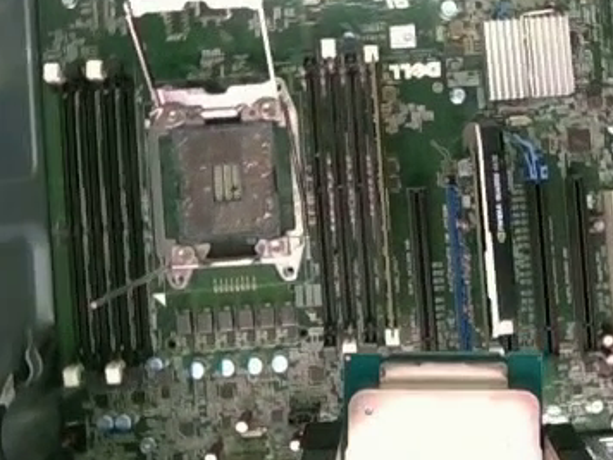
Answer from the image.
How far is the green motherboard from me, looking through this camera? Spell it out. Thirty-five centimetres.
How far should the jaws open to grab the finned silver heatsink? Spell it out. Four centimetres.
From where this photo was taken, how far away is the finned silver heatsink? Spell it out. Thirty-five centimetres.
